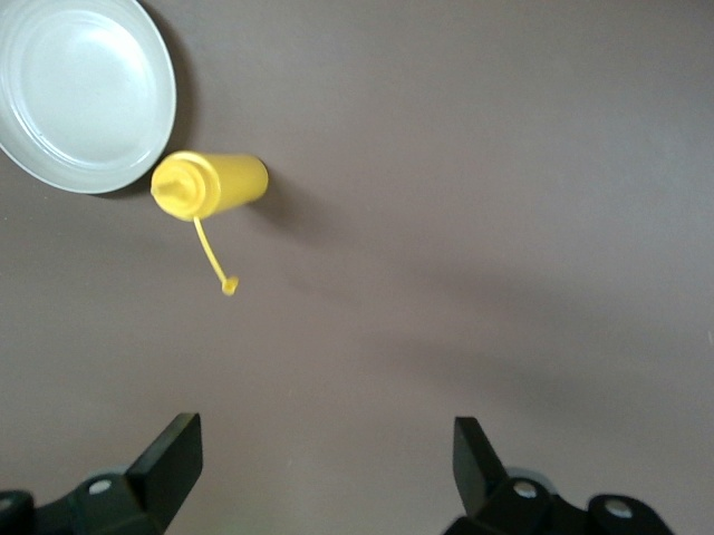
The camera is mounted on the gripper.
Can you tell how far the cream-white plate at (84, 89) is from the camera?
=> Depth: 41.8 centimeters.
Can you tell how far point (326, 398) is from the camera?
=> Depth: 49.6 centimeters.
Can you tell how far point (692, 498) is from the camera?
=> Depth: 50.1 centimeters.
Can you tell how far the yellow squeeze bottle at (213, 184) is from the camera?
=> Depth: 29.8 centimeters.
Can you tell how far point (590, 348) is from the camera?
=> Depth: 46.1 centimeters.
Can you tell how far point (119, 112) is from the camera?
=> Depth: 42.2 centimeters.
